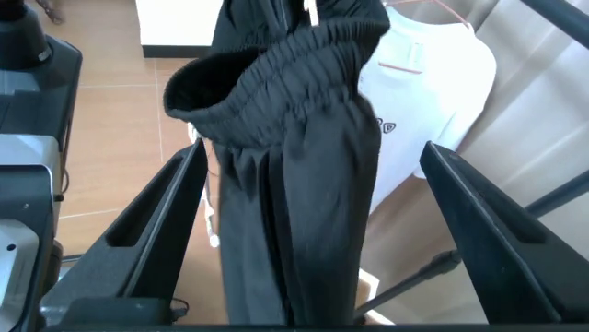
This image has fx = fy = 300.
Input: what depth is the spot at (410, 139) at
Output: roughly 80.9 cm
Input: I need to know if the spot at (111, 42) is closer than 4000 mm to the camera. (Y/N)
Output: Y
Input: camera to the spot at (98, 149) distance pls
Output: roughly 143.6 cm
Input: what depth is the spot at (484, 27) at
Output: roughly 66.8 cm
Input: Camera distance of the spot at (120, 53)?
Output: roughly 186.7 cm
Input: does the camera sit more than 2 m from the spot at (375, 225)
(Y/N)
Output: N
